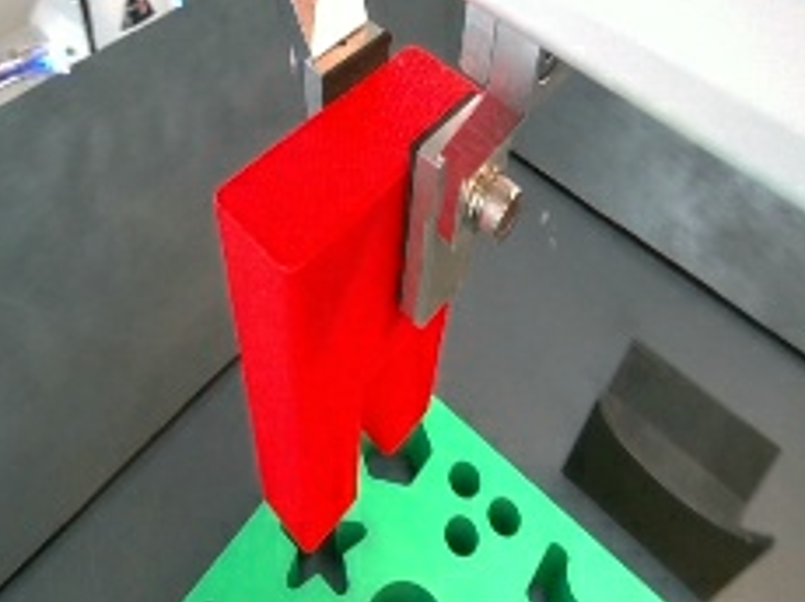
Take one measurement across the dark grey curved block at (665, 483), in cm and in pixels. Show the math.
Actual size ≈ 11.0 cm
Edges: (626, 527), (729, 413)
Size in pixels = √((729 - 626)² + (527 - 413)²) = 154 px
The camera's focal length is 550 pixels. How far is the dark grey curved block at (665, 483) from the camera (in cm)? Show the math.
Depth = focal length · actual size / size in pixels = 550 · 11.0 / 154 = 39.3 cm
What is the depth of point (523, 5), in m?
0.075
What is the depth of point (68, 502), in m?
0.397
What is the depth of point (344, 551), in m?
0.385
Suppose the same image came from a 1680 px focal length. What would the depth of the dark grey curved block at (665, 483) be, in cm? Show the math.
Depth = focal length · actual size / size in pixels = 1680 · 11.0 / 154 = 120.0 cm
